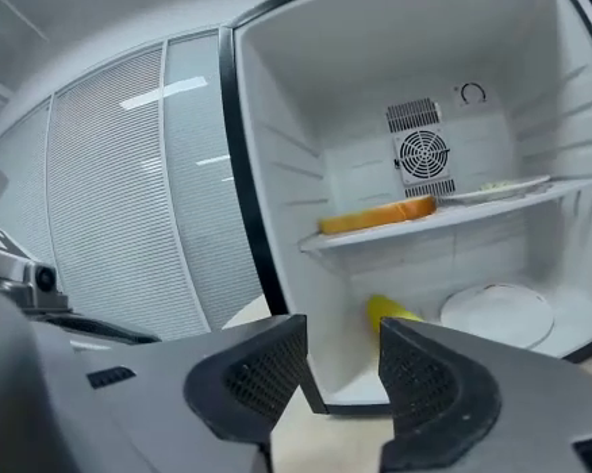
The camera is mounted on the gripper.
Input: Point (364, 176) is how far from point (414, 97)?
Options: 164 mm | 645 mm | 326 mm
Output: 164 mm
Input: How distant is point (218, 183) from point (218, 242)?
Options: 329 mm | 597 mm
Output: 329 mm
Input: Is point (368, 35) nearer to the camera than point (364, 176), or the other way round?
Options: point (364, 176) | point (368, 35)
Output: point (368, 35)
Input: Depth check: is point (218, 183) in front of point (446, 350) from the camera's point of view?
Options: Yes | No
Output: No
